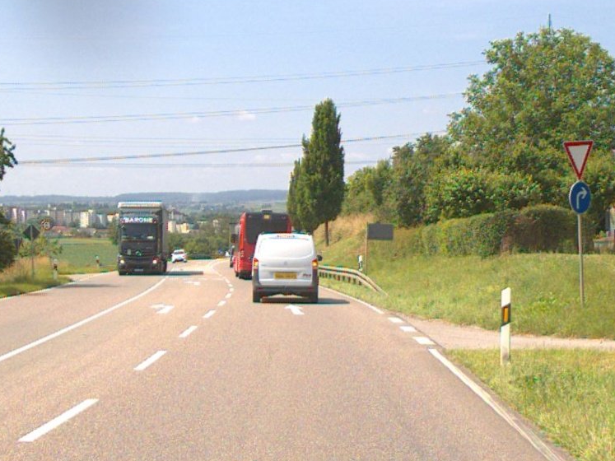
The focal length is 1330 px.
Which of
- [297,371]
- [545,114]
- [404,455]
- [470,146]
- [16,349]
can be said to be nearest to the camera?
[404,455]

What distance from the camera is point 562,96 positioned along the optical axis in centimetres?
7384

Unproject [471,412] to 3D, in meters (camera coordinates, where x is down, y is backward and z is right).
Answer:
(1.67, -12.75, 1.57)

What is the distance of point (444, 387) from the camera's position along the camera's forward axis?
15.1m

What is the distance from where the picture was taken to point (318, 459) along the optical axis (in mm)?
9872

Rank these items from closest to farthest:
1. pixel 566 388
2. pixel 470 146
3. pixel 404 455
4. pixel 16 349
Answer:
pixel 404 455
pixel 566 388
pixel 16 349
pixel 470 146

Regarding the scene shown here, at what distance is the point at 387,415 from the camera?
12.4 metres

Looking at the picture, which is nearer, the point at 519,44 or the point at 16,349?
the point at 16,349

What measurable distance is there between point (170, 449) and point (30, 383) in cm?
548

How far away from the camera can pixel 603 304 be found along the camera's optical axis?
2548cm

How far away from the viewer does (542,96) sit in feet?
240

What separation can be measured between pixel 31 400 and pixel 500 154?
196 feet

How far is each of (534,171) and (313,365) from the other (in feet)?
175

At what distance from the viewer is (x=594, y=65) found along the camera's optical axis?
73149mm

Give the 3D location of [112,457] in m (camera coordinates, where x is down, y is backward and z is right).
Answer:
(1.59, -9.81, -1.44)

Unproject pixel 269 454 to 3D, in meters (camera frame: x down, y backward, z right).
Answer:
(1.61, -10.00, -0.29)

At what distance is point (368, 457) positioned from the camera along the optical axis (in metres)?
9.84

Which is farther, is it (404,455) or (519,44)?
(519,44)

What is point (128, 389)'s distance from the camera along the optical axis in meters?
14.6

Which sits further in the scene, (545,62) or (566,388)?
(545,62)

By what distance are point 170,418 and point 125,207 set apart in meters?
67.9

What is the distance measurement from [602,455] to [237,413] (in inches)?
168

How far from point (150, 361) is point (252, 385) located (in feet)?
10.6
